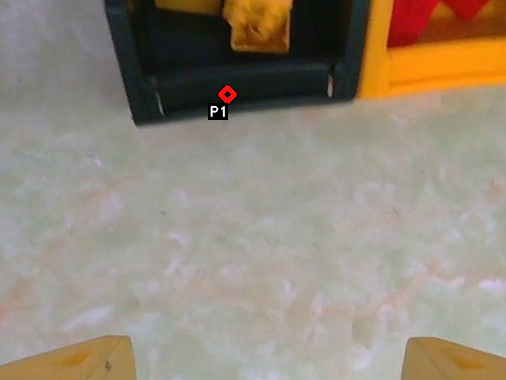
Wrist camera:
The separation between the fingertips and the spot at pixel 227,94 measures seventeen centimetres.
